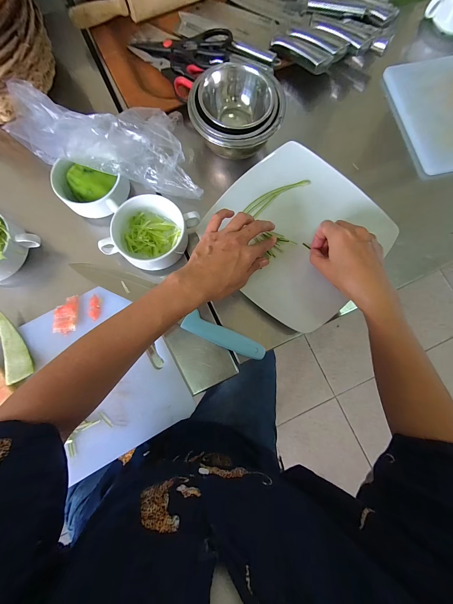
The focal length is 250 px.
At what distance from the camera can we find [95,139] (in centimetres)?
33.0

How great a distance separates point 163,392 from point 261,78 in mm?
473

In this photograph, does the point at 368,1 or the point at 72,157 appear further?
the point at 368,1

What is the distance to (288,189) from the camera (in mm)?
402

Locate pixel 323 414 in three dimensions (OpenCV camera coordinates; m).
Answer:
(0.444, 0.514, 1.139)

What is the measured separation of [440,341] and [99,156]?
5.255 feet

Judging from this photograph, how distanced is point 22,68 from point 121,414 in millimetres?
543

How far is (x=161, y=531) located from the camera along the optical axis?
202mm

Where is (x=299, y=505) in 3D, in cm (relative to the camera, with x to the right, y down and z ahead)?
(7.8, 22.0, 26.8)

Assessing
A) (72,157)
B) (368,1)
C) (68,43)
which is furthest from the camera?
(68,43)

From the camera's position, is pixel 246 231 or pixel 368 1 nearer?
pixel 246 231

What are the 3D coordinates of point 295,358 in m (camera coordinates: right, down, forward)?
(0.327, 0.265, 1.171)

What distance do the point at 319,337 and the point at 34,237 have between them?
1126mm

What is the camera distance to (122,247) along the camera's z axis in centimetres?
35.8

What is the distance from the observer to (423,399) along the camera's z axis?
29.2 cm

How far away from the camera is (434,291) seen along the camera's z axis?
1218mm

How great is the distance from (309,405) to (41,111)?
1.275 meters

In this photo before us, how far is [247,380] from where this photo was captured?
599mm

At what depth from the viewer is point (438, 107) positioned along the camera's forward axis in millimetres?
449

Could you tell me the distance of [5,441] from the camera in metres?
0.198

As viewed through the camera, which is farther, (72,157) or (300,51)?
(300,51)

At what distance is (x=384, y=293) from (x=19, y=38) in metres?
0.629

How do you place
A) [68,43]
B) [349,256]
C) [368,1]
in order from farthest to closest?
[68,43] → [368,1] → [349,256]
